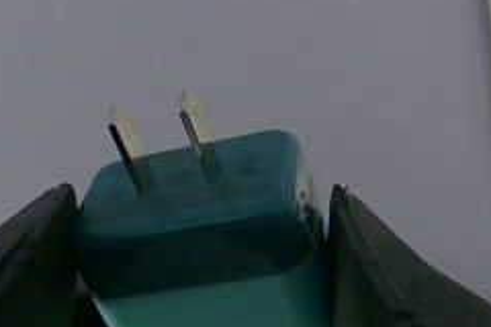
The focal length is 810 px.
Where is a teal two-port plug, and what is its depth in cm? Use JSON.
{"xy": [199, 242], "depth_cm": 13.1}
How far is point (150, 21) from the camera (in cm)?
67.1
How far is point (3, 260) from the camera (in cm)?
11.1
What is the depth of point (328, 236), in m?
0.145
